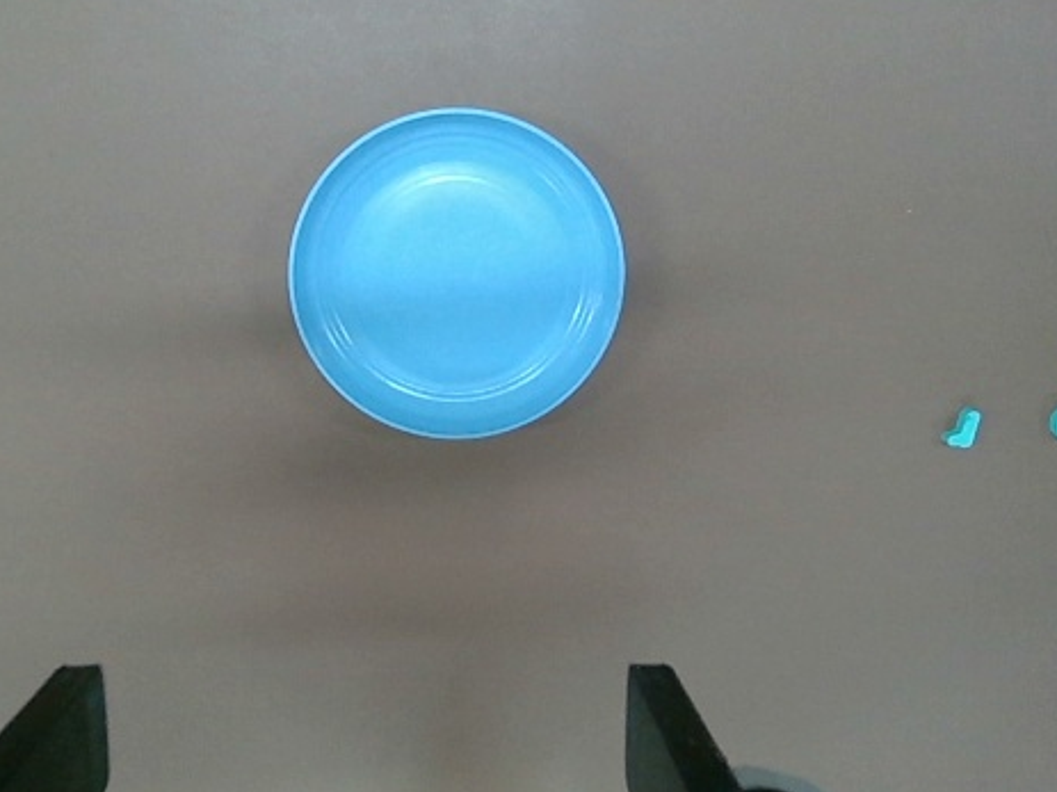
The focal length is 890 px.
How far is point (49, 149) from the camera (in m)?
0.523
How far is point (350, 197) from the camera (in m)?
0.523
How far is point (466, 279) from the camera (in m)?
0.538
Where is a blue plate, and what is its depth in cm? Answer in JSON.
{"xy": [455, 247], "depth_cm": 53.4}
